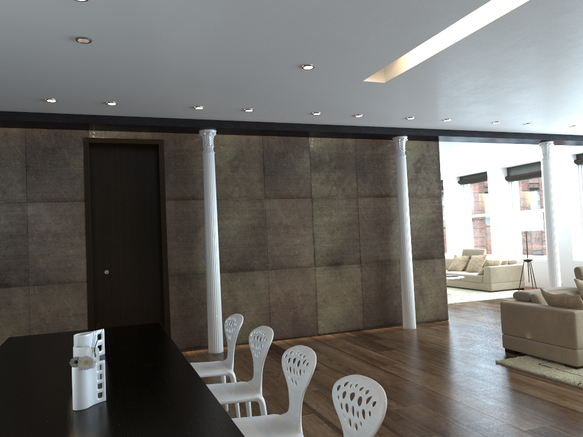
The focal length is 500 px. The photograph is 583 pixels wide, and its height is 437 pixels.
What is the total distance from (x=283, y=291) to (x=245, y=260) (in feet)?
2.38

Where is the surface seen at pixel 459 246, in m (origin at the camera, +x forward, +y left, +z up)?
(14.67, -4.89, -0.80)

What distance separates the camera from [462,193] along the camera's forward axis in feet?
48.5

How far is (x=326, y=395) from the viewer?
180 inches

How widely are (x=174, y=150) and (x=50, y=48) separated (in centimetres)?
284

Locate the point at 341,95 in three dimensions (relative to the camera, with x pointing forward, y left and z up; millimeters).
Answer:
(5606, -553, 1369)

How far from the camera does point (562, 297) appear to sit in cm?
521

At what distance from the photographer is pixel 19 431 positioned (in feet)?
6.52

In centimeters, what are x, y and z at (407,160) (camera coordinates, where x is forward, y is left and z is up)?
(800, -185, 93)

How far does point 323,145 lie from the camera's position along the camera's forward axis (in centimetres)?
750

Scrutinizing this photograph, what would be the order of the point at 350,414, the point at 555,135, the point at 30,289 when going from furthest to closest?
the point at 555,135 > the point at 30,289 > the point at 350,414

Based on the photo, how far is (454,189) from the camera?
48.2 ft

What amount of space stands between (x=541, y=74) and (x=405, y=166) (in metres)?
2.71

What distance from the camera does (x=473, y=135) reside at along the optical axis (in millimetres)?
7947

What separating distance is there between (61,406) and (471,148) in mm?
8916

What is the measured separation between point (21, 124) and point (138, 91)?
5.71ft

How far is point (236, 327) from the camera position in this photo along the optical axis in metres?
3.93

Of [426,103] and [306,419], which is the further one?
[426,103]

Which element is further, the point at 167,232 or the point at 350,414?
the point at 167,232

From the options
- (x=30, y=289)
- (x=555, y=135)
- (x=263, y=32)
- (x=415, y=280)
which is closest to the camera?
(x=263, y=32)

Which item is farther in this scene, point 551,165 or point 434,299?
point 551,165

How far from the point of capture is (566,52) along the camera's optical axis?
4523 millimetres

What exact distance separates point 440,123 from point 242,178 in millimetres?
2975
